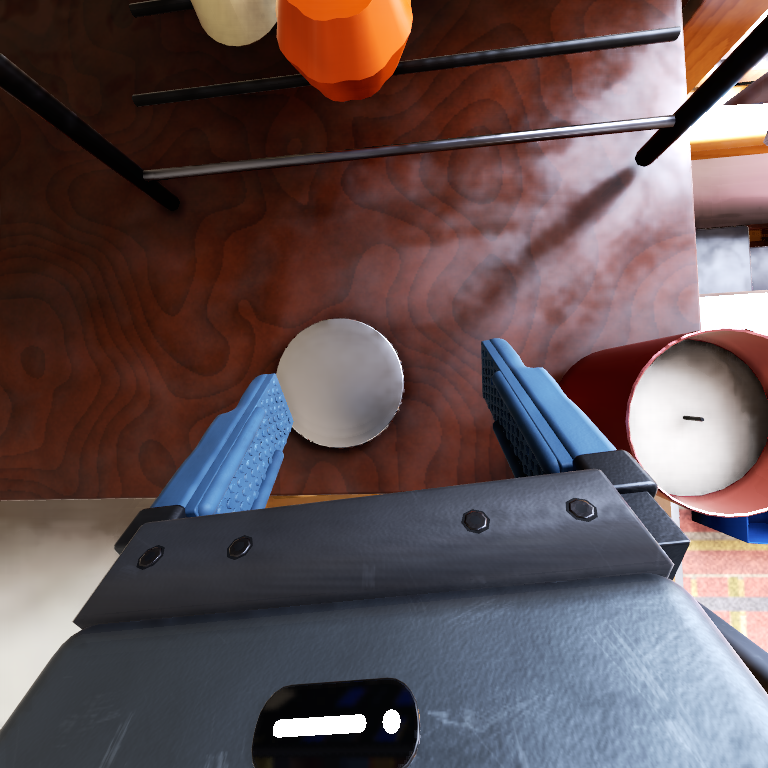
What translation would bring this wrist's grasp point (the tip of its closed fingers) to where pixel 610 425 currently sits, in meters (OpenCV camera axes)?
(0.112, 0.020, 0.009)

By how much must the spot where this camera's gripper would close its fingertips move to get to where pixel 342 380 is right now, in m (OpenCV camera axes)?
(-0.027, -0.002, 0.075)

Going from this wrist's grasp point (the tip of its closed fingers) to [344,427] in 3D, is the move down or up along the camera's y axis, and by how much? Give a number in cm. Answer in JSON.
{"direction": "down", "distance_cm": 3.0}

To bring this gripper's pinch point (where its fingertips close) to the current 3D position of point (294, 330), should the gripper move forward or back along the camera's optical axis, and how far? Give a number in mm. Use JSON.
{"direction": "forward", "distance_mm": 91}

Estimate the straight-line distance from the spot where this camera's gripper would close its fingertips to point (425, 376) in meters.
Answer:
0.088

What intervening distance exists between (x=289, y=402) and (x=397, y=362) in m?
0.080

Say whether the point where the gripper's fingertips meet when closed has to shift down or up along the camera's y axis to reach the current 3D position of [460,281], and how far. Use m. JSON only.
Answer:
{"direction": "up", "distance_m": 0.072}

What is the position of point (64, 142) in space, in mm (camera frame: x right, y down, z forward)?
(-251, -190, 262)

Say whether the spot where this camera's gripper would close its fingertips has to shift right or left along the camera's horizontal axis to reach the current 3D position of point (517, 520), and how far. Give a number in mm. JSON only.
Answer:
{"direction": "right", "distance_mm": 24}

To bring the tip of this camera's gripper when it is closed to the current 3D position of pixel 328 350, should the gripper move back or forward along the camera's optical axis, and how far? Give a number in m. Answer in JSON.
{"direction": "forward", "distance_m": 0.076}

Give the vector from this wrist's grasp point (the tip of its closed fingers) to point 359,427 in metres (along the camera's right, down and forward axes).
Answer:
(-0.015, 0.030, 0.074)

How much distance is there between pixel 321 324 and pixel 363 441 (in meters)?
0.085

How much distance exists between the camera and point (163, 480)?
0.252 meters

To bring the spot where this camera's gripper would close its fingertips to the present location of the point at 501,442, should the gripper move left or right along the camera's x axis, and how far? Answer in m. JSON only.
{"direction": "right", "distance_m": 0.044}

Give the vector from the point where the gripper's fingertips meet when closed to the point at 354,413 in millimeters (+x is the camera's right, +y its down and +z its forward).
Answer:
(-19, 20, 74)

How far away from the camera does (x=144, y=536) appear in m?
0.068

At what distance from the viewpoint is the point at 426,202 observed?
0.780 ft

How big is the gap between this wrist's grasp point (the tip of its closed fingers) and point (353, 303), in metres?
0.107

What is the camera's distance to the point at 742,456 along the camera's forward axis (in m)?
0.167

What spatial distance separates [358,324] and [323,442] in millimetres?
84
